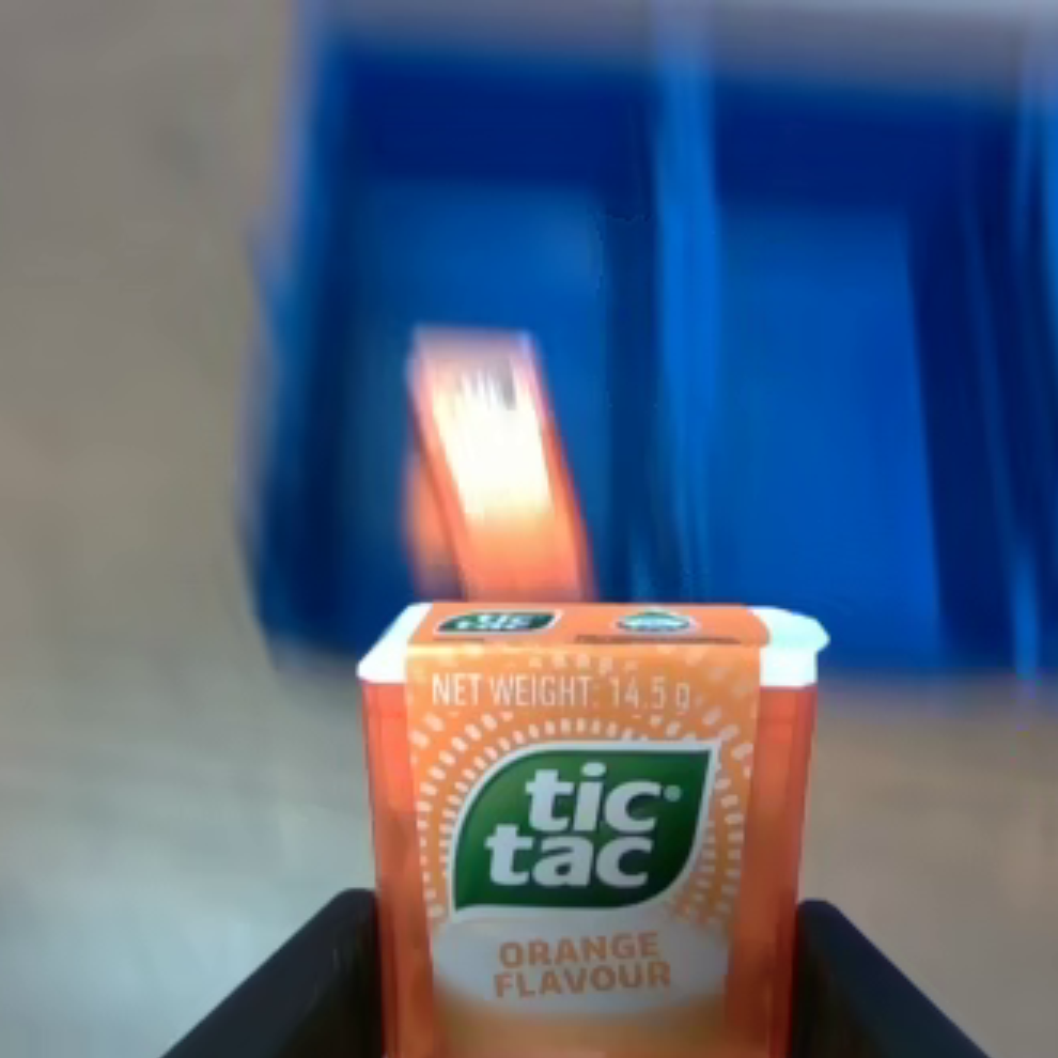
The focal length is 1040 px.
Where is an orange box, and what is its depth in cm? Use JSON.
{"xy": [591, 732], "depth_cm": 7.7}
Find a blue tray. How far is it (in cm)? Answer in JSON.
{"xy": [1005, 367], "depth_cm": 29.1}
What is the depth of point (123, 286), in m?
0.34
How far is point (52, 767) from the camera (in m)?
0.28
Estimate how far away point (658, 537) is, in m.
0.25
